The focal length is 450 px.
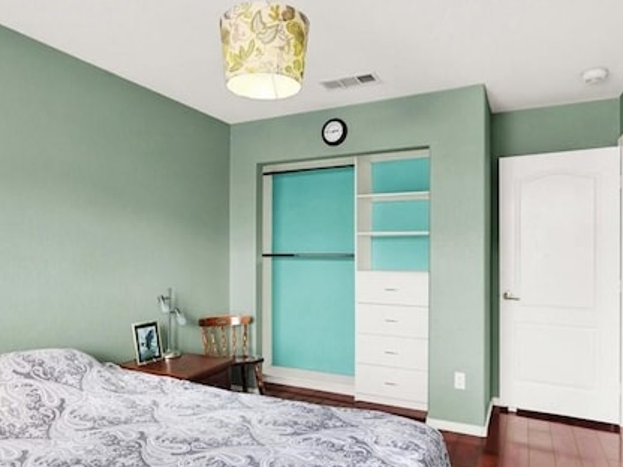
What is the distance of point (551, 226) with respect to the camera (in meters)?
3.53

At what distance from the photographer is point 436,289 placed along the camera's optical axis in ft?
11.0

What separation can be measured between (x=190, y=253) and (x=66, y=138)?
4.28 feet

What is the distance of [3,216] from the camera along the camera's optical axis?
2418mm

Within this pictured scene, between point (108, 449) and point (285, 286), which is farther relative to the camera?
point (285, 286)

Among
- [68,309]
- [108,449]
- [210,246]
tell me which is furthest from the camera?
[210,246]

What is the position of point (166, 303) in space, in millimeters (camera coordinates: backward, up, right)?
(-3369, -529, -1089)

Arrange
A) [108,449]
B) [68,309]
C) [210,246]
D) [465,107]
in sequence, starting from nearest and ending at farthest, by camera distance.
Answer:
[108,449] → [68,309] → [465,107] → [210,246]

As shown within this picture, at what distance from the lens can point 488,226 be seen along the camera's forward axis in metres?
3.60

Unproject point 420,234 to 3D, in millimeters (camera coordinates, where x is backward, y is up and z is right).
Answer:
(-3618, -11, 870)

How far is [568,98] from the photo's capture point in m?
3.53

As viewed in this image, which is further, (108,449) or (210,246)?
(210,246)

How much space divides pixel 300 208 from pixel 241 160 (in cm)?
71

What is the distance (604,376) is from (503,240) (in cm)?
124

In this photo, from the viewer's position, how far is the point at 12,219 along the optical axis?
8.06 feet

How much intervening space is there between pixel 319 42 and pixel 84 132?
158cm

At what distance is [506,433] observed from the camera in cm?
318

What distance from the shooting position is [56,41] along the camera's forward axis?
2667 mm

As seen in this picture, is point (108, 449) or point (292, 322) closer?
point (108, 449)

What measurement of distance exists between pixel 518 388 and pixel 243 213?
2782mm

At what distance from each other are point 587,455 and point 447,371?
97 cm

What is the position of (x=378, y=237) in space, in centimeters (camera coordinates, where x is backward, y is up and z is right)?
(-402, -4, 59)

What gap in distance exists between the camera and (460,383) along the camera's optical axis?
3.23 m
